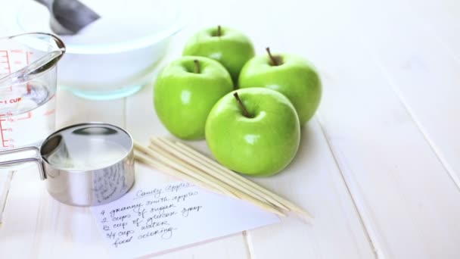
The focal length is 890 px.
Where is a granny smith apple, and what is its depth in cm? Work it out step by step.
Location: (253, 131)
Endpoints: (206, 125), (299, 138)
Apparent span = √((299 - 206)² + (138 - 125)²) = 94 px
Physical span ≈ 7.8 cm
Depth = focal length · physical span / apparent span = 890 · 7.8 / 94 = 73.9 cm
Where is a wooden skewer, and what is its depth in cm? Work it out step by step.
Location: (193, 179)
Endpoints: (134, 145), (284, 215)
Apparent span = √((284 - 134)² + (215 - 145)²) = 166 px
Physical span ≈ 13.9 cm
Depth = focal length · physical span / apparent span = 890 · 13.9 / 166 = 74.5 cm
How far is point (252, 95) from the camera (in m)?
0.750
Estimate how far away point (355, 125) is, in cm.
82.5
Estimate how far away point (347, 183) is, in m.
0.747
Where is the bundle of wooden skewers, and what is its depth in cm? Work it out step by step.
Location: (210, 175)
Endpoints: (135, 143), (310, 217)
Apparent span = √((310 - 135)² + (217 - 143)²) = 190 px
Physical span ≈ 16.0 cm
Depth = focal length · physical span / apparent span = 890 · 16.0 / 190 = 74.9 cm
